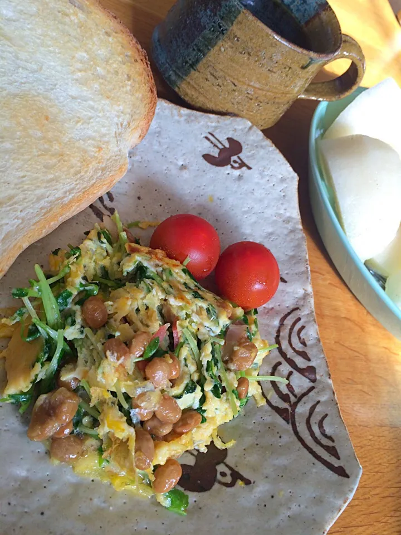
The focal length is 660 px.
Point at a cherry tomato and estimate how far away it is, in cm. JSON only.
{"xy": [189, 242], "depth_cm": 27.7}
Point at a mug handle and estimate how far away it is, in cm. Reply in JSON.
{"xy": [342, 79], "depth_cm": 32.0}
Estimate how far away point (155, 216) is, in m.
0.30
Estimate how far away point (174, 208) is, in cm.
30.4
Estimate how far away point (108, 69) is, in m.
0.29
